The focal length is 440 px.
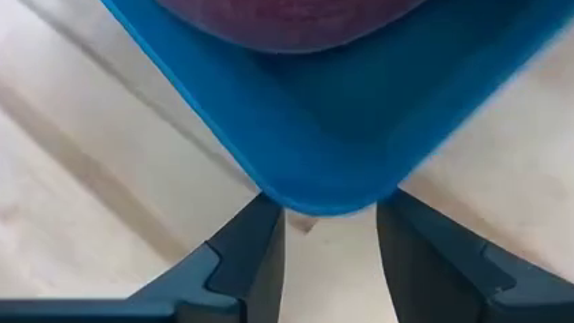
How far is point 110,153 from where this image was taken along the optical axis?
18.1 cm

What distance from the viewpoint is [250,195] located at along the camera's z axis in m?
0.168

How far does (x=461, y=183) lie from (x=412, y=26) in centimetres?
5.5

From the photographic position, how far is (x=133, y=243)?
18.1 cm

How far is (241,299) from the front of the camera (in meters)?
0.061

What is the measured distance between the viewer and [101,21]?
0.180m

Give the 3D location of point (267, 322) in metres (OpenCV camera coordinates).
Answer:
(-0.003, 0.029, 0.081)

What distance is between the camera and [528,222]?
0.144 meters

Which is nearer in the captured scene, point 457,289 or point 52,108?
point 457,289

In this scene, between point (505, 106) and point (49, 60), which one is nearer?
point (505, 106)

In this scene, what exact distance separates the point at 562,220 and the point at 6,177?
8.59 inches

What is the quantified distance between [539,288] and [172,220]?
0.461ft

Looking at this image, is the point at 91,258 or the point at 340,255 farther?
the point at 91,258

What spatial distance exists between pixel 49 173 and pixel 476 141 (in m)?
0.170

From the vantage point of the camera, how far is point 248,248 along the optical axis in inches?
2.93

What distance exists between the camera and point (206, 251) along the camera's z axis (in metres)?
0.074

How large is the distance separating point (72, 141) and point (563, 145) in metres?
0.185

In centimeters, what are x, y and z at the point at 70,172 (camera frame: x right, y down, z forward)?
(-9.0, 0.4, 18.7)

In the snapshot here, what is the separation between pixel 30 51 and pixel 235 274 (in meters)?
0.173

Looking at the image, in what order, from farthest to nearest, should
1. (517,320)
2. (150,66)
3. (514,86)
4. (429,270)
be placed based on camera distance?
(150,66) → (514,86) → (429,270) → (517,320)

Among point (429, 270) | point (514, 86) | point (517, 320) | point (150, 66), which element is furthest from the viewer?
point (150, 66)

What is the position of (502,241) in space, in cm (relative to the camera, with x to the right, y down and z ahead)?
(7.2, 2.7, 14.6)

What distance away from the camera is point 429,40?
14.4cm
